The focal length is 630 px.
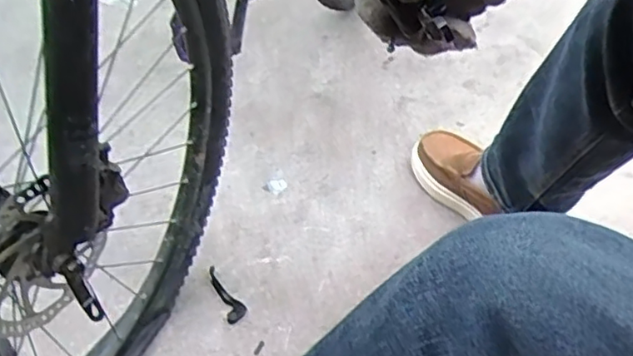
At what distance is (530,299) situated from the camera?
288mm

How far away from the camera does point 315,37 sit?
1.32 meters

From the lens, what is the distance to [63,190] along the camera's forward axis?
0.49 meters

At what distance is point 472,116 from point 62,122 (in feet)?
2.56

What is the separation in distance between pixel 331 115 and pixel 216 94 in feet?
1.33

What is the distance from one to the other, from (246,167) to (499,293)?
79.1cm

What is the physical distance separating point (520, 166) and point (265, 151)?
18.73 inches

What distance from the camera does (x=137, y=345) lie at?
79.4 cm

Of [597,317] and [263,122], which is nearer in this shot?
[597,317]

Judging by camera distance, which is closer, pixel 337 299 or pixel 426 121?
pixel 337 299

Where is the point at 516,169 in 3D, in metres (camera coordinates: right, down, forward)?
(0.236, -0.010, 0.739)

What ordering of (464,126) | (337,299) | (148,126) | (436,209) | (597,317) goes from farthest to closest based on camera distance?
(464,126) → (436,209) → (337,299) → (148,126) → (597,317)

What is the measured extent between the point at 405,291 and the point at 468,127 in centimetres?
78.3

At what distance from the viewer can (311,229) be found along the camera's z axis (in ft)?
3.09

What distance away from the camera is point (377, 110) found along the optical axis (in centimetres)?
113.2

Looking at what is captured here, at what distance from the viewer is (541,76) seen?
652mm

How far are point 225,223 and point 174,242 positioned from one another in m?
0.14

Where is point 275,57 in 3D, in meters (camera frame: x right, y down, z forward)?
(-0.083, -0.242, 1.259)

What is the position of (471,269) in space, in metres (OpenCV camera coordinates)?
(0.075, 0.044, 0.304)

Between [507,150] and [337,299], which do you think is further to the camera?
[337,299]

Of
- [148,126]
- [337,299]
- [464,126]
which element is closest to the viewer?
[148,126]

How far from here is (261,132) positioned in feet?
3.66

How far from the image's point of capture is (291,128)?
111.6 cm
